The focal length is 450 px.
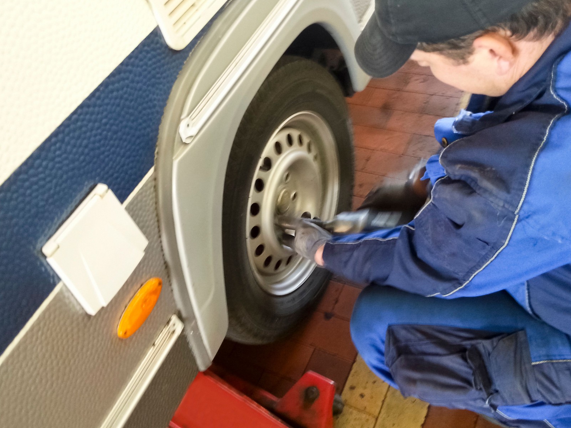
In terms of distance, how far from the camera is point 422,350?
1.14m

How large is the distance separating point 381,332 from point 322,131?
63cm

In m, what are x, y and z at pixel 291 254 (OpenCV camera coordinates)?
(0.02, 0.13, 1.44)

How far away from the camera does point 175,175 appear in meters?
0.81

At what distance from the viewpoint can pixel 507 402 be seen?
1039mm

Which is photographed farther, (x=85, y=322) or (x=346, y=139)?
(x=346, y=139)

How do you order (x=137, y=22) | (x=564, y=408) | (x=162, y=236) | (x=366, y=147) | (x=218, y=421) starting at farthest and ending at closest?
(x=366, y=147)
(x=218, y=421)
(x=564, y=408)
(x=162, y=236)
(x=137, y=22)

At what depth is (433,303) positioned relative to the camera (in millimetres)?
1185

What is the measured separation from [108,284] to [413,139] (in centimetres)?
171

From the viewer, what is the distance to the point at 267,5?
929 mm

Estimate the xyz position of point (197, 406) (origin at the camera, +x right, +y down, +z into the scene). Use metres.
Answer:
(-0.26, 0.57, 1.35)

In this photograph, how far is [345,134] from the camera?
1526 mm

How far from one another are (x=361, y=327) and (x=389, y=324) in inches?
4.0

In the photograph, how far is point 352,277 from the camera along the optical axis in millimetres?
1178

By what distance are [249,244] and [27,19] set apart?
0.79 meters

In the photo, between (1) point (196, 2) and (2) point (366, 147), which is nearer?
(1) point (196, 2)

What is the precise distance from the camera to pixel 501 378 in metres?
1.03

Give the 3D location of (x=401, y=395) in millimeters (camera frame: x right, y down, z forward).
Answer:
(377, 590, 1492)

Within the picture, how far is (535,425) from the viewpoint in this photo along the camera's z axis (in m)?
1.16

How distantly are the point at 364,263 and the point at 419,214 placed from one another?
212 mm

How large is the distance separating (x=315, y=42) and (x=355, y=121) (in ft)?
3.14

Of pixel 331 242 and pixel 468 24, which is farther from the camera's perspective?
pixel 331 242

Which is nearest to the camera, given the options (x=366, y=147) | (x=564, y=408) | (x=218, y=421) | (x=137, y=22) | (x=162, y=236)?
(x=137, y=22)
